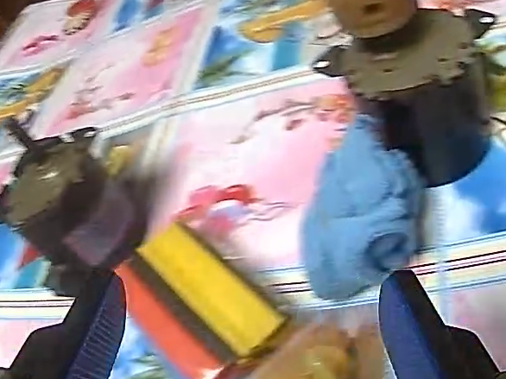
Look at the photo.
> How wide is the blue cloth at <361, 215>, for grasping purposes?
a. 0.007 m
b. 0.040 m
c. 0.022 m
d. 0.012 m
b
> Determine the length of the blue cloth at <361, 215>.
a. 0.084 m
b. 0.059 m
b
